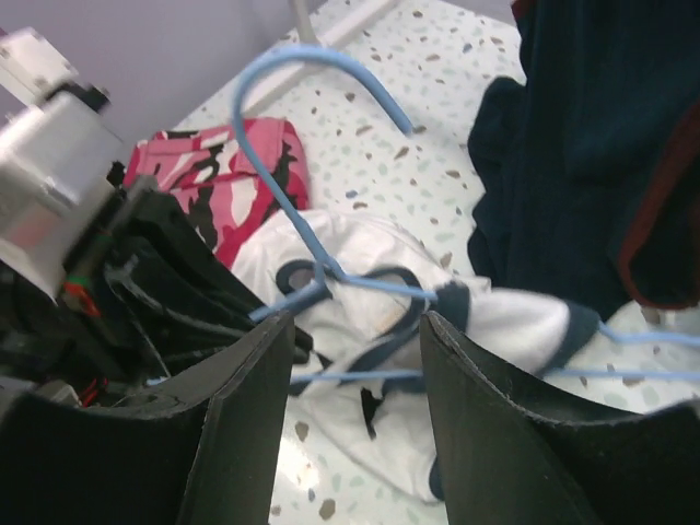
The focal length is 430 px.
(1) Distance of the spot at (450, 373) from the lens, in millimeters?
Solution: 99 mm
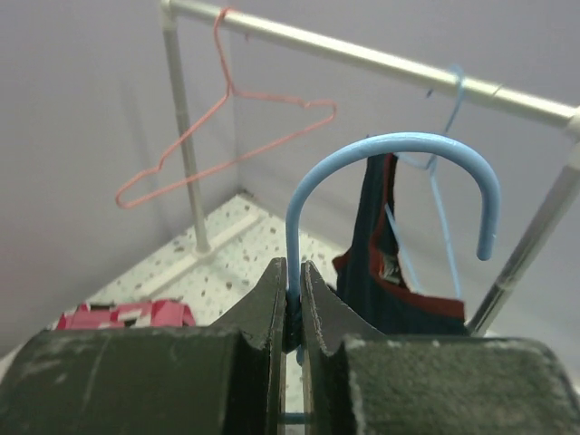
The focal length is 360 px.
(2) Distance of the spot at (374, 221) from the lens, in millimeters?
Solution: 509 mm
